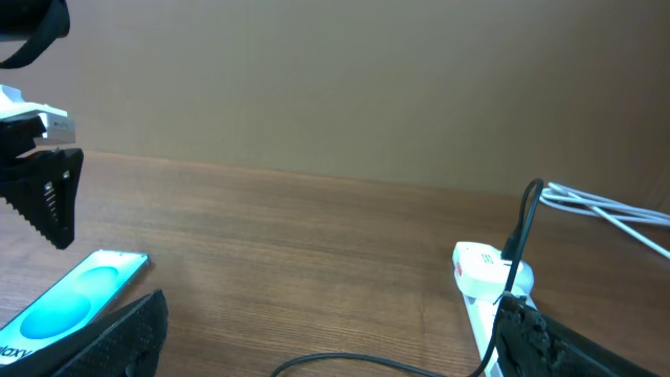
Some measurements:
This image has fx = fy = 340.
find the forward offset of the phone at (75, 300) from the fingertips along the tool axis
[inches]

7 in.

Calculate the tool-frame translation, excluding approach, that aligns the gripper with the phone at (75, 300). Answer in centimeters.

24 cm to the left; 16 cm down.

